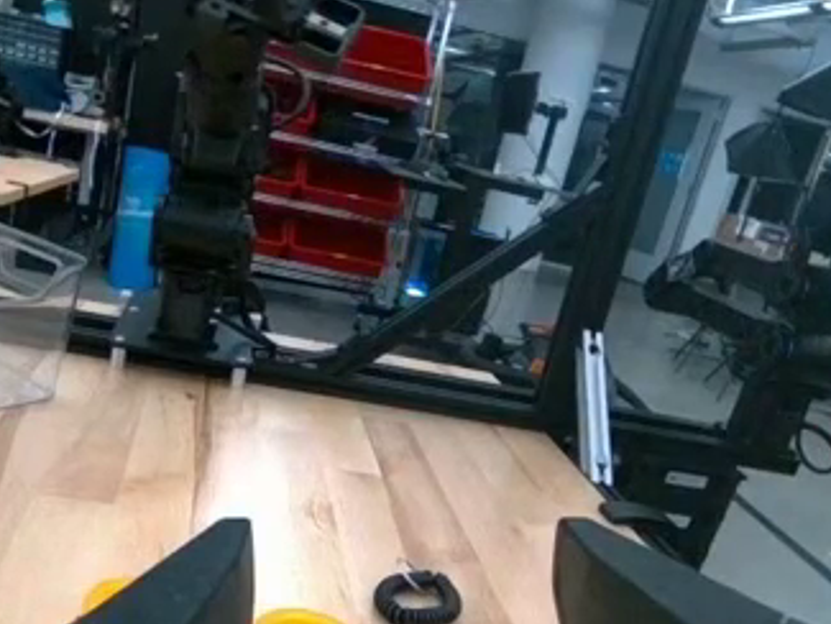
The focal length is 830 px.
**In the unaltered camera image, is the black spring keychain at (425, 584) to the right or left of the gripper?**
right

**Which way would a fan aimed from the orange spring keychain at (285, 622) at the black spring keychain at (425, 584) push the air, left or right as seen by the camera?**
right

**If x were measured leftward from the right edge, which of the orange spring keychain at (285, 622) and the image centre would have the higher x, the centre or the object?**
the object

